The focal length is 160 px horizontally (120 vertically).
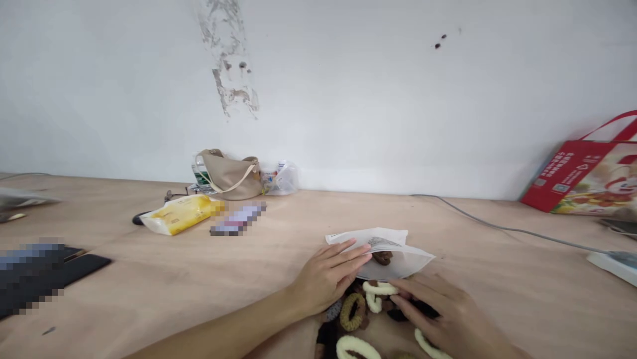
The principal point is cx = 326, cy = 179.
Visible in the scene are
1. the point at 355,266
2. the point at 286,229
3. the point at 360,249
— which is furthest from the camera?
the point at 286,229

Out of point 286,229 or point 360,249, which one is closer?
point 360,249

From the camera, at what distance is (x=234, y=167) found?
0.51m

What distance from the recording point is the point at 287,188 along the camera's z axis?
1.932ft

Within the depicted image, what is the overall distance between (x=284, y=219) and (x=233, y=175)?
0.26 m

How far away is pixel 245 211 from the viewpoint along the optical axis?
1.601 feet

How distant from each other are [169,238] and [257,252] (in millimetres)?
241

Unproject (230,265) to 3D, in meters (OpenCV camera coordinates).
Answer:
(-0.185, 0.221, 0.303)

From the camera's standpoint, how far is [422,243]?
0.36m

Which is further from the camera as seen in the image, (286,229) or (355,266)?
(286,229)

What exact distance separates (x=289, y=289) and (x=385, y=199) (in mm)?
475

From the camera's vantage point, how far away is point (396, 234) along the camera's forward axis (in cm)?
34.1

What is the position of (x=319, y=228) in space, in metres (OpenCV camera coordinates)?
(-0.017, 0.172, 0.413)

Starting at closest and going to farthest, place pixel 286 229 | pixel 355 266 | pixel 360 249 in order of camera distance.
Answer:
pixel 355 266, pixel 360 249, pixel 286 229

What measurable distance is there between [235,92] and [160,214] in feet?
1.79

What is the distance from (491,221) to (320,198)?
1.709ft

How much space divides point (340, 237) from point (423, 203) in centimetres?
38.6

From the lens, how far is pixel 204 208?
0.46 m

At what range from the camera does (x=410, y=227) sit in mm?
423

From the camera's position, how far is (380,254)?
313 millimetres

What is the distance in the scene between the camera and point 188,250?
0.34 metres

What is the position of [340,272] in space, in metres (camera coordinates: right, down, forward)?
(0.021, 0.172, 0.218)
